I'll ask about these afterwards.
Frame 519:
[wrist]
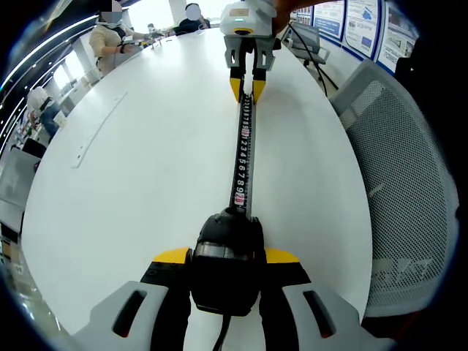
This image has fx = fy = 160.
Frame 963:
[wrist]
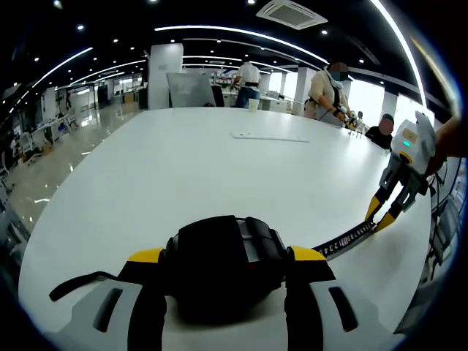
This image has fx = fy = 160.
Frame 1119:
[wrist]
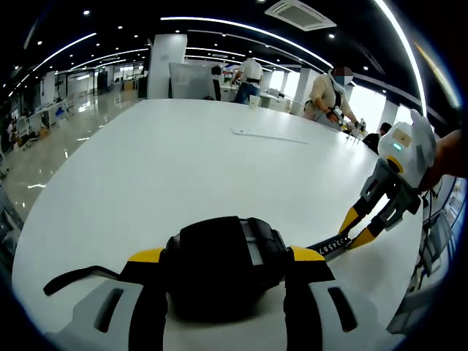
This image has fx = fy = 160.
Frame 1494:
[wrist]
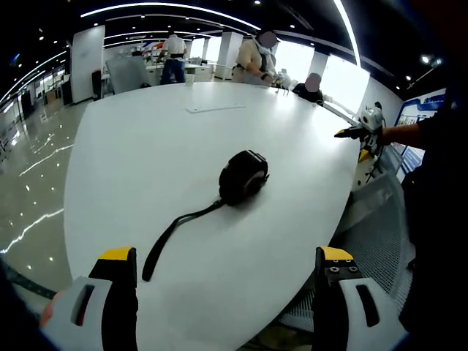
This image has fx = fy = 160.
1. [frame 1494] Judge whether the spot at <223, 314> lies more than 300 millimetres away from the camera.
No
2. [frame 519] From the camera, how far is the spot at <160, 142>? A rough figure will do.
235 millimetres from the camera.
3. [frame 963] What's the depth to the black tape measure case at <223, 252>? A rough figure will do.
It's roughly 82 millimetres from the lens.
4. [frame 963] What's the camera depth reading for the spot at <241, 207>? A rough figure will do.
Its depth is about 227 millimetres.
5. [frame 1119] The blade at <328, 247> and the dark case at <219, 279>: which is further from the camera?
The blade is farther.
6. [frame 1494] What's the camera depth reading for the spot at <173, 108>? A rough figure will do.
Its depth is about 558 millimetres.
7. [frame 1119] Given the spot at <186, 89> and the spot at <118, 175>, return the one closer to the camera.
The spot at <118, 175> is closest.
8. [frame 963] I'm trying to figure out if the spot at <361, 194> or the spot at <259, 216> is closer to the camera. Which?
Going with the spot at <259, 216>.
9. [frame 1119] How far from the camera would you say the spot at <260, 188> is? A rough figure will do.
275 millimetres or so.
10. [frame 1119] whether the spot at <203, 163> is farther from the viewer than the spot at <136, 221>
Yes
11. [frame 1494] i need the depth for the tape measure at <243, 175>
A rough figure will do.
Roughly 231 millimetres.
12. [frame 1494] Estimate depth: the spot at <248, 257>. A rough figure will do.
It's 219 millimetres away.
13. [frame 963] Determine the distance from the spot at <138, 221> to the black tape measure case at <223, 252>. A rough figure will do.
Roughly 159 millimetres.
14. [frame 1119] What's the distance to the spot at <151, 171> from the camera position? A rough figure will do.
The spot at <151, 171> sits about 252 millimetres away.
